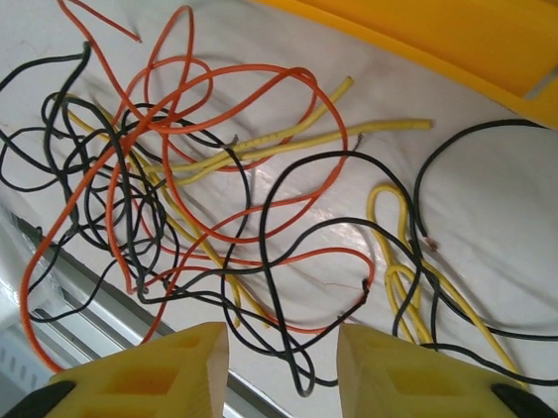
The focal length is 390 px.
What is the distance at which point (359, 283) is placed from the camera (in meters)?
0.16

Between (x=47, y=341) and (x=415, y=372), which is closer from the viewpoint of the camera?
(x=415, y=372)

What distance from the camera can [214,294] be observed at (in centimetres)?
19.1

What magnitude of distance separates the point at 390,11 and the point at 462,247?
0.09m

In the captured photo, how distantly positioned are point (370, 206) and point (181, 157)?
0.287 feet

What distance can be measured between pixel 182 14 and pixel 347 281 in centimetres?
13.1

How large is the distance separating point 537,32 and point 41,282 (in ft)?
0.87

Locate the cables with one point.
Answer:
[211,183]

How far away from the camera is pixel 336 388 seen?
18.6 cm

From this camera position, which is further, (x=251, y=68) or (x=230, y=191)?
(x=230, y=191)

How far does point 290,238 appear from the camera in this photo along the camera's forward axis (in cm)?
17.0

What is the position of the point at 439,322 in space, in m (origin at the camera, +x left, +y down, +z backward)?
(-0.064, 0.045, -0.156)

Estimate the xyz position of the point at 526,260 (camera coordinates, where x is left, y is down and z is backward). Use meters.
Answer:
(-0.088, 0.018, -0.137)

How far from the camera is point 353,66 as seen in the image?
0.456 feet

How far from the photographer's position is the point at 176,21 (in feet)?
0.52

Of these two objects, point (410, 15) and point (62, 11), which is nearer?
point (410, 15)

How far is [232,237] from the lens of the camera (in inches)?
6.87

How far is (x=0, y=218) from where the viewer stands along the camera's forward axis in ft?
0.76
